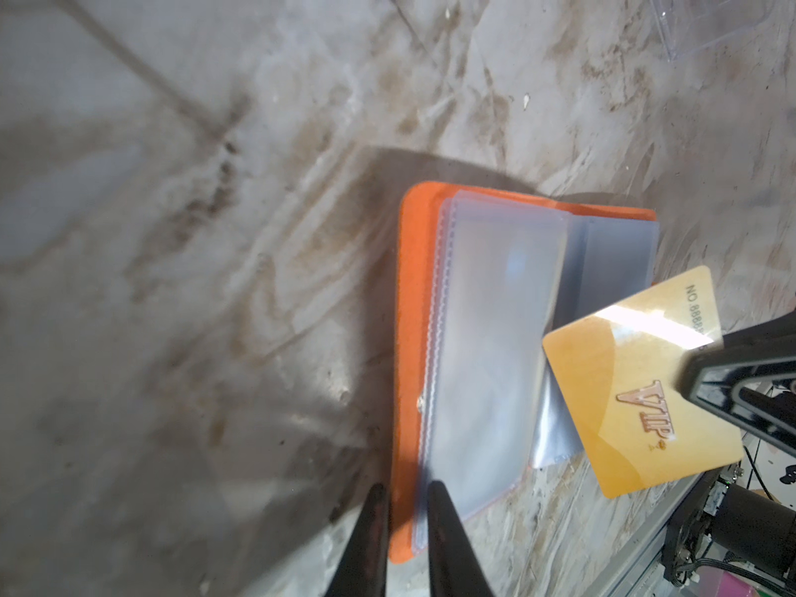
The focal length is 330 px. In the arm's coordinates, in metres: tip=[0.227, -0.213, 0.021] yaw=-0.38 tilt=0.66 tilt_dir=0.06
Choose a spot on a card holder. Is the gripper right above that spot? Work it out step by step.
Card holder: pixel (408, 309)
Going straight down, the gripper lands at: (403, 507)
Offset right in the picture ≈ 0.000 m
Offset up in the picture ≈ 0.053 m
Picture right, in the arm's axes = (cos(yaw), sin(yaw)) = (cos(-0.38), sin(-0.38)) = (0.929, -0.371)
Picture up, in the arm's axes = (-sin(yaw), cos(yaw)) = (0.371, 0.929)
Move = offset right × picture right + offset up × picture up = 0.000 × (0.929, -0.371) + 0.053 × (0.371, 0.929) = (0.020, 0.049) m
Goal = tip + move = (0.227, -0.213) + (0.020, 0.049) = (0.247, -0.164) m
Length of the move = √(0.020² + 0.049²) = 0.053 m
Lined up (within 0.02 m)? 0.053 ≥ 0.02, so no
